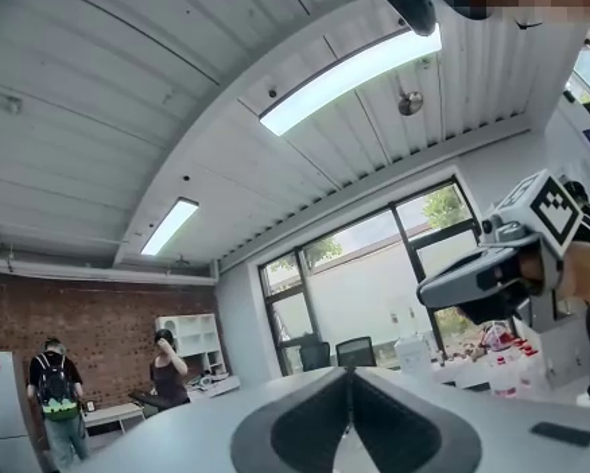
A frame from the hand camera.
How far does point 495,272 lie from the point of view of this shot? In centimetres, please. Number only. 12.1
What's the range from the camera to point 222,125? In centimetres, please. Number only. 160.9
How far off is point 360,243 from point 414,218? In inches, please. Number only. 33.3
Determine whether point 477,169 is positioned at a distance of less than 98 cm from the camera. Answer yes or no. No.
